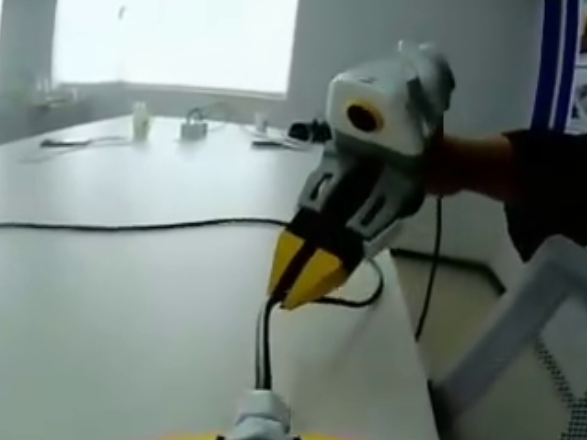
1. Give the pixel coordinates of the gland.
253,433
